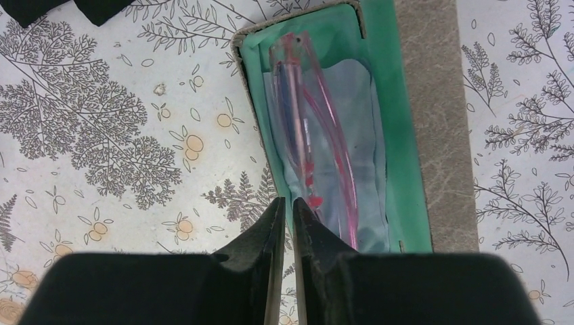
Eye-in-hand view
Query: Please report how much more distance separates the camera from the spot at column 489, row 183 than from the spot at column 274, row 22.
Result: about 3.0 cm
Query: Give the depth of the spot at column 285, row 266 relative to the camera.
Result: about 20.8 cm
Query: Depth estimate for the spot at column 397, row 139, please.
Result: about 13.9 cm
Query: Depth to the spot at column 103, row 78, please.
Result: about 16.9 cm
Query: Under 40 cm from the camera, the spot at column 109, row 141? (Y/N)
Result: Y
Query: Camera-to-spot at column 97, row 48 range?
Result: about 16.4 cm
